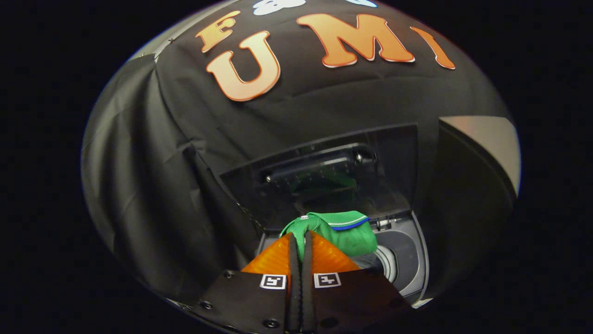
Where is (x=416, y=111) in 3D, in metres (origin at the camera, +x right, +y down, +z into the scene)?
(0.436, -0.268, 0.399)

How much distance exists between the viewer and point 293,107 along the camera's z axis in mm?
509

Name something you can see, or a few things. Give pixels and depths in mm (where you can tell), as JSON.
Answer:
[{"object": "top-loading washing machine", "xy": [407, 264]}, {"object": "green garment", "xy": [345, 234], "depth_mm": 142}, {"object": "washing machine lid", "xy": [333, 171]}]

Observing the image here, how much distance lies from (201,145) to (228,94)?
0.304 meters

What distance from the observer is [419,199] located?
0.599 metres

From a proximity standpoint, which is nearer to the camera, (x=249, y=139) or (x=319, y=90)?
(x=319, y=90)

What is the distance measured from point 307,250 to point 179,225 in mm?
683

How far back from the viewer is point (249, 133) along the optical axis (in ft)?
2.037

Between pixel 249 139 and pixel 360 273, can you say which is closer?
pixel 360 273

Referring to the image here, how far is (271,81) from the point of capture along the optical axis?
44.7 centimetres

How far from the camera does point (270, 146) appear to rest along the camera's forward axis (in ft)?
2.121

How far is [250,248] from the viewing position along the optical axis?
73.7 centimetres

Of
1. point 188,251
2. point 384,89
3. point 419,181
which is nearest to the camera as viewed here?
point 384,89

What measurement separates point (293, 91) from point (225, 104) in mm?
309

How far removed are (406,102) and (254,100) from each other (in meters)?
0.578

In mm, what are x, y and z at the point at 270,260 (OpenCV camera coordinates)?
(-21, 71, 89)

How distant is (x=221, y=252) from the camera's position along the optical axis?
58.0cm

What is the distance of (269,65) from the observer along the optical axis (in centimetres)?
40.0
